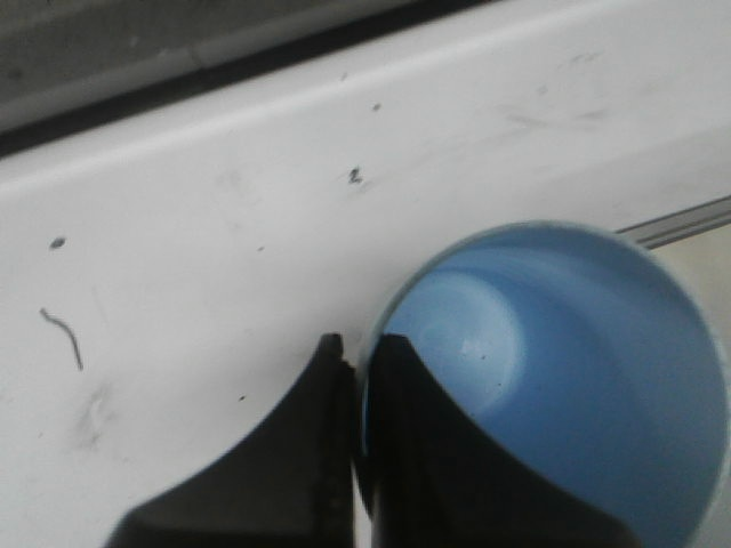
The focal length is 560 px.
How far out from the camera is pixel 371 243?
27.4 cm

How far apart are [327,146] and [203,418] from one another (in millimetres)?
143

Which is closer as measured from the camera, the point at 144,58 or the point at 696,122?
the point at 144,58

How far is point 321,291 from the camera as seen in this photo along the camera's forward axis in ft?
0.89

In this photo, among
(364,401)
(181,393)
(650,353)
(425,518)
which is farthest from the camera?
(181,393)

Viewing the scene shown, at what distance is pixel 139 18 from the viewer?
199 millimetres

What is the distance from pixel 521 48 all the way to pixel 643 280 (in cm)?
17.0

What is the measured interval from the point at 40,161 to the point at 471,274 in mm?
221

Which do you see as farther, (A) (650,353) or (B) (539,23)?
(B) (539,23)

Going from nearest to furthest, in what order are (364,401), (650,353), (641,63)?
(364,401) < (650,353) < (641,63)

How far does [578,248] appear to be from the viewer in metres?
0.15

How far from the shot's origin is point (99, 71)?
0.750 feet

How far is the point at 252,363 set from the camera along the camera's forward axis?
267 millimetres

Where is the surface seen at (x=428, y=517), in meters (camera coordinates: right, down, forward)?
(0.007, 0.030, 0.063)

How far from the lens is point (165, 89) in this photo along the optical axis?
0.915 ft

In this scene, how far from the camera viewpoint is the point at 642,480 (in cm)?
13.6

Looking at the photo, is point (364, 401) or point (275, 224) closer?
point (364, 401)

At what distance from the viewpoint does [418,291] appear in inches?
7.14

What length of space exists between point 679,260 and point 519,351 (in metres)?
0.10

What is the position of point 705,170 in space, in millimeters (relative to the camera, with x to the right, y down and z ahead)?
(167, -38, 278)

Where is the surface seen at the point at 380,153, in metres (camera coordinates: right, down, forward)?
(0.007, -0.047, 0.279)

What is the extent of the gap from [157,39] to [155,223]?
0.301 ft

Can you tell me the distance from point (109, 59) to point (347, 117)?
0.11 metres
